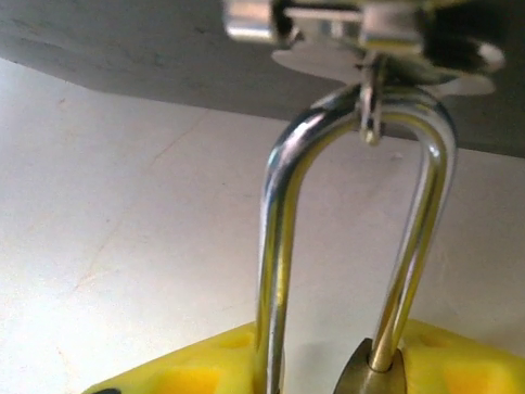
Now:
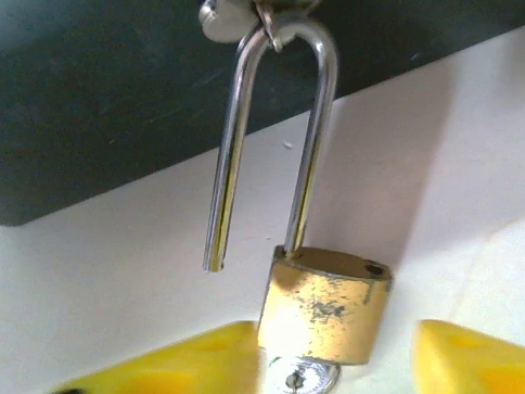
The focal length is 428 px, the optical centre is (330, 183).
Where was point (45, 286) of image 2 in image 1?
out of view
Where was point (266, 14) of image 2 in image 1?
moved
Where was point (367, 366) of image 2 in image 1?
out of view
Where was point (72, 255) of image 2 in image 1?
hidden
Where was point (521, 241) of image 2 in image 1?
out of view
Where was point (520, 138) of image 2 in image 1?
out of view
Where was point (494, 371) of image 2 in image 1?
on the gripper
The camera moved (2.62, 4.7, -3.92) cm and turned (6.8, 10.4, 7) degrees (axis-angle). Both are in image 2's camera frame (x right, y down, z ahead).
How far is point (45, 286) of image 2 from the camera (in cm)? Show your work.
Match in image 1: out of view, so can't triangulate
Depth by eye ~ 14.0 cm
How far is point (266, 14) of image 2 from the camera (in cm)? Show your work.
Match in image 1: it moved, so can't triangulate
Depth by eye ~ 7.3 cm
